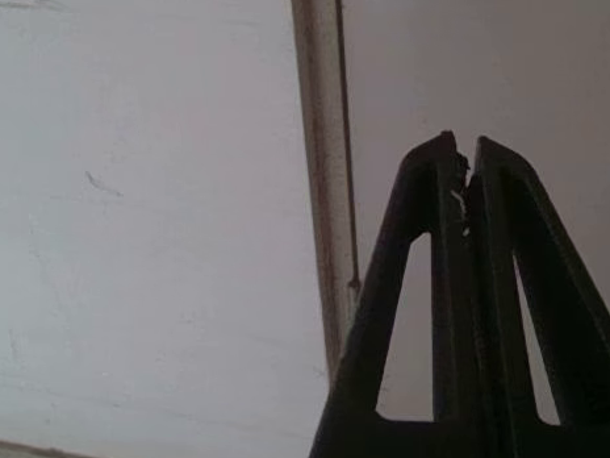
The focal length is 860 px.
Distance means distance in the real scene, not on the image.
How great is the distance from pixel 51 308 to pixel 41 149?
25.0 cm

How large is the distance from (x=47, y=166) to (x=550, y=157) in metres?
0.49

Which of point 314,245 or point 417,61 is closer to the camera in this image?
point 417,61

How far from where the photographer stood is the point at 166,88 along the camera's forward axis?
0.79m

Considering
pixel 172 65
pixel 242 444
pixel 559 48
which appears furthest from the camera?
pixel 242 444

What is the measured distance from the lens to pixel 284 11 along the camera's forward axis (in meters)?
0.70

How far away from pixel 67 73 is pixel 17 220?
8.92 inches

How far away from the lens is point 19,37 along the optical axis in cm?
79.2

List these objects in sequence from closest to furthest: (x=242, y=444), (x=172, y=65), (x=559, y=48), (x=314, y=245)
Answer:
(x=559, y=48), (x=172, y=65), (x=314, y=245), (x=242, y=444)

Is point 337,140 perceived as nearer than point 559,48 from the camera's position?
No

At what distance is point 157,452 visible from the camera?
1.22 metres

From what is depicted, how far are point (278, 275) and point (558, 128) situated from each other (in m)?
0.34

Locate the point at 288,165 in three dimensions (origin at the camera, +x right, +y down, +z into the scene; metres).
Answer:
(-0.013, -0.060, 0.810)

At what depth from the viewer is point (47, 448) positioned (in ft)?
4.24

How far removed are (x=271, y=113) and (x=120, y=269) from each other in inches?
11.93

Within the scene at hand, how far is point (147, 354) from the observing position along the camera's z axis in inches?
42.26

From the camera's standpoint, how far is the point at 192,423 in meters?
1.15

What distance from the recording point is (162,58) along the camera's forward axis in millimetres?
765

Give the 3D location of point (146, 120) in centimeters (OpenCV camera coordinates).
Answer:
(-14.5, -10.1, 81.8)

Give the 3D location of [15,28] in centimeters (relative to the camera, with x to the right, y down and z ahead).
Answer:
(-25.4, -17.8, 78.6)

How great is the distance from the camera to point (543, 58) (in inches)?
27.34

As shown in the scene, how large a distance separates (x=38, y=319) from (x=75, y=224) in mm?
193
